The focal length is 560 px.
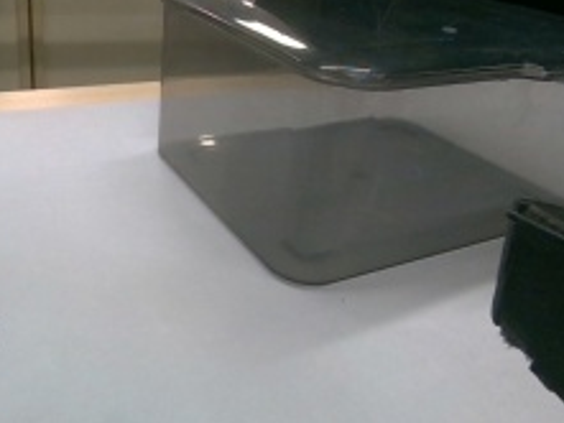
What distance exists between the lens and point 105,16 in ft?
4.79

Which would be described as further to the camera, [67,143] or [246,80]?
[67,143]

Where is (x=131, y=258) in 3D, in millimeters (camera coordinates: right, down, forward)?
(-71, 22, 253)

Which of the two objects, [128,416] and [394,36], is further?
[394,36]

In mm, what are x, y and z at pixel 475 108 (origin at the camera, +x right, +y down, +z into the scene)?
(82, -45, 255)

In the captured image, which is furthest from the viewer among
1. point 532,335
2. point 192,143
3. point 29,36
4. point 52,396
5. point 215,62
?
point 29,36

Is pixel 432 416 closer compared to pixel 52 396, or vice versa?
pixel 52 396

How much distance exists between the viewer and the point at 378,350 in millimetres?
234

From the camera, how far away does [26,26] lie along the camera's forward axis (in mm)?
1325

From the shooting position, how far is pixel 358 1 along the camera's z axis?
32.5 cm

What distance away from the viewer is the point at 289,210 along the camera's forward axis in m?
0.24

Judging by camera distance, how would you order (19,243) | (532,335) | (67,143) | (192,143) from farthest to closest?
(67,143)
(192,143)
(19,243)
(532,335)

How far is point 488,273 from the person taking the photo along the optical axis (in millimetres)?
298

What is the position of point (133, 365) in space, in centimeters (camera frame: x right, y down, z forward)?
(-5.4, 5.7, 20.0)

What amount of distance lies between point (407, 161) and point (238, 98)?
8.1 centimetres

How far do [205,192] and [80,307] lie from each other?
0.348 ft

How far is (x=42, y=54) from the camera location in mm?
1401

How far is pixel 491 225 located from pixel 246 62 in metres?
0.16

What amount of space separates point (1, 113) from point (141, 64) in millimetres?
1311

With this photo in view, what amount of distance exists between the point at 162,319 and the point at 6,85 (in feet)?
4.55

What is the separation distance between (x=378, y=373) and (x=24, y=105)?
1.178 ft

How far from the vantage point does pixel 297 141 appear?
23.3cm

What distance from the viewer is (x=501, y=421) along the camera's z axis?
0.709 ft
